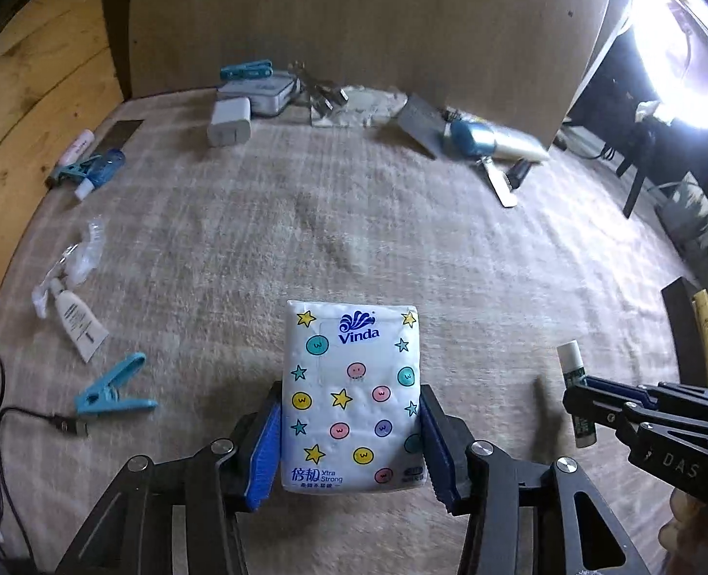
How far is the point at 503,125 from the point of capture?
297 millimetres

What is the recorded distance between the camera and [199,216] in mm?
175

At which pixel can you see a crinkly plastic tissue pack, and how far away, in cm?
(353,397), 9.9 cm

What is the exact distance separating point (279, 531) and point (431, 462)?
0.273 ft

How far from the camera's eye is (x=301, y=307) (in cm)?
11.3

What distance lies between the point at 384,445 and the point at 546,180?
0.330 m

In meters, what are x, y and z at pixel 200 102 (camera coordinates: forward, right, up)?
(0.246, -0.162, 0.202)

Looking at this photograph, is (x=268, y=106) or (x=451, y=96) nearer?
(x=268, y=106)

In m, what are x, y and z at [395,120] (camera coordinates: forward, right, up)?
(0.254, 0.040, 0.161)

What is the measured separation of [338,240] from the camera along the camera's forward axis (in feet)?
0.595

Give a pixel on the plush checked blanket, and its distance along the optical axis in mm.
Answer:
(350, 212), 194 mm

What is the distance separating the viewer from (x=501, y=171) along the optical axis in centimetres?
25.3

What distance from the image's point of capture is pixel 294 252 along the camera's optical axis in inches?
6.82

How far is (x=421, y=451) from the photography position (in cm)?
9.6

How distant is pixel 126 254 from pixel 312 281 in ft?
0.419

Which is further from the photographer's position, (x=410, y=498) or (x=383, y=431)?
(x=410, y=498)

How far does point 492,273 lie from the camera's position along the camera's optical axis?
19.1 centimetres

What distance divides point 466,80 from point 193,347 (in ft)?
1.189

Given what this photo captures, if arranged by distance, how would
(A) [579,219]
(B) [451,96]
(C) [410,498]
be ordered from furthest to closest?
1. (B) [451,96]
2. (A) [579,219]
3. (C) [410,498]
